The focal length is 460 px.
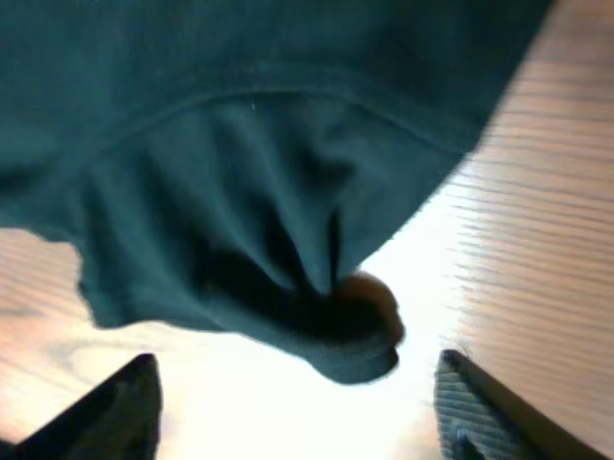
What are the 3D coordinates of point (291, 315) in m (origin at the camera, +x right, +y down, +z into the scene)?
(-0.007, 0.036, 0.193)

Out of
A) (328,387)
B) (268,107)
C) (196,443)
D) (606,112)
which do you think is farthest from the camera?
(196,443)

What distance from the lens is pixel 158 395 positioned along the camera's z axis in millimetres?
95

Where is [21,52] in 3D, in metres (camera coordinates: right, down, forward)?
(-0.105, -0.065, 0.164)

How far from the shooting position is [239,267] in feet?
0.64

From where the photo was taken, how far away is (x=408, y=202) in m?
0.15

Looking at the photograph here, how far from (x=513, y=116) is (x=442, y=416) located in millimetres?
86

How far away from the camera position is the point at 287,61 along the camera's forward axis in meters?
0.14

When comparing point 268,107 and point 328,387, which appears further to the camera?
point 328,387

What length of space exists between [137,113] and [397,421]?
18.4cm

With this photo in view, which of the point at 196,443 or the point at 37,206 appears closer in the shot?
the point at 37,206

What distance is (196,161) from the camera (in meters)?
0.17

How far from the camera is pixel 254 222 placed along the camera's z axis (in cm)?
17.4

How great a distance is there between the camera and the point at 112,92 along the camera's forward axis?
0.16 m

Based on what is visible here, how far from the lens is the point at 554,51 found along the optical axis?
0.12 m

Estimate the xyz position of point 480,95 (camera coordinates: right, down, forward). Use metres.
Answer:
(0.049, -0.038, 0.130)

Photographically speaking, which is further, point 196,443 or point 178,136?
point 196,443

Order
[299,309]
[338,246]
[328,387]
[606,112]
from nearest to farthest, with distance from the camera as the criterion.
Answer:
[606,112]
[338,246]
[299,309]
[328,387]

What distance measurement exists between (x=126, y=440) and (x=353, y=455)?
0.684 ft

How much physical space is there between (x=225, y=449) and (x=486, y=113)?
0.26m

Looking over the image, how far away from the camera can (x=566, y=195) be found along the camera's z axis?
14.1 cm

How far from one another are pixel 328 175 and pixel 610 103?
0.08 metres

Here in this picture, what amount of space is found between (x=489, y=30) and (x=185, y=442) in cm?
29.6
